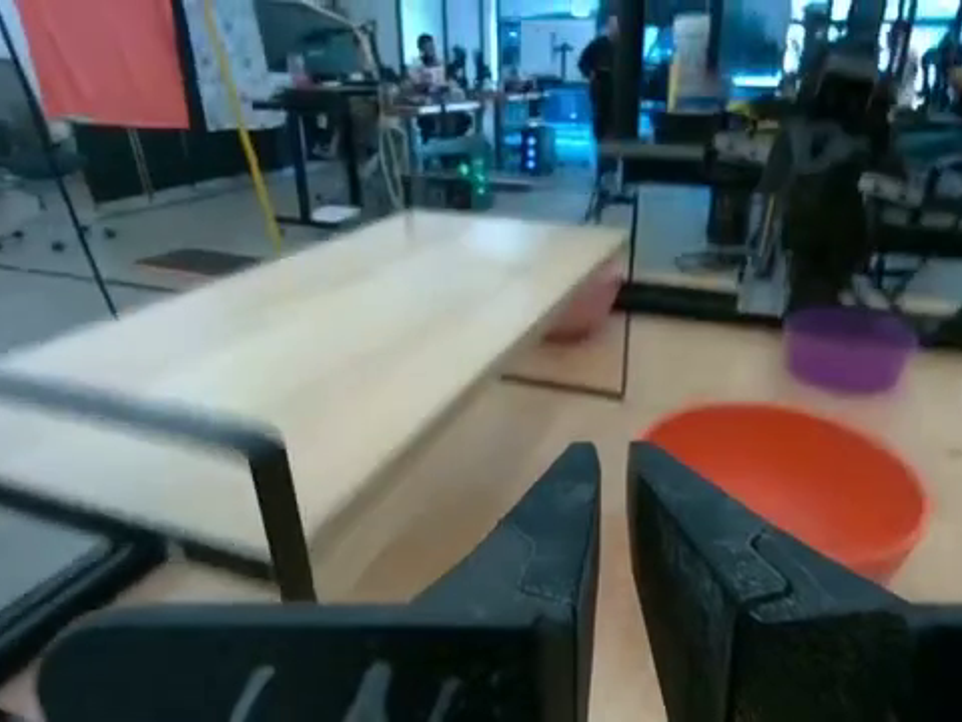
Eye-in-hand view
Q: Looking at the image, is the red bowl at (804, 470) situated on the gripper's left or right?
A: Easy: right.
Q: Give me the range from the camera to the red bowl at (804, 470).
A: Close to 387 mm.
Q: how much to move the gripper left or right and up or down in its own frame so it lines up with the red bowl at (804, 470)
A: Shift 136 mm to the right and 135 mm down.
